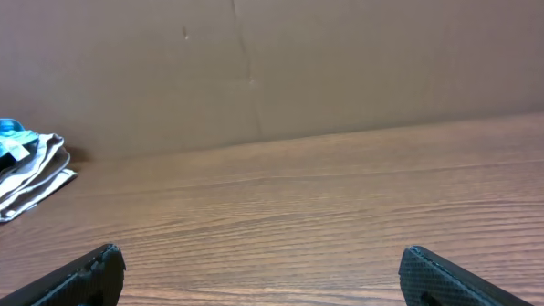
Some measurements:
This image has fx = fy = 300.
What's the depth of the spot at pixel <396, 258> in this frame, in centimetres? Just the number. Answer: 31.9
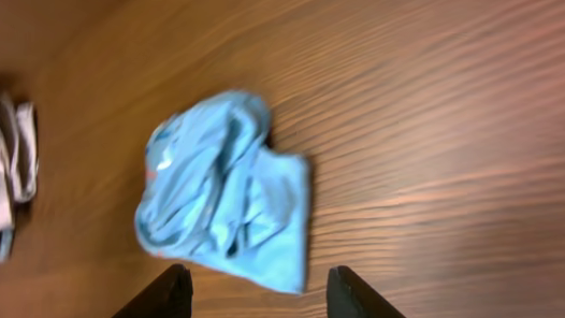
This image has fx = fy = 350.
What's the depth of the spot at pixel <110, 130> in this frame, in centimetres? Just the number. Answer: 50.7
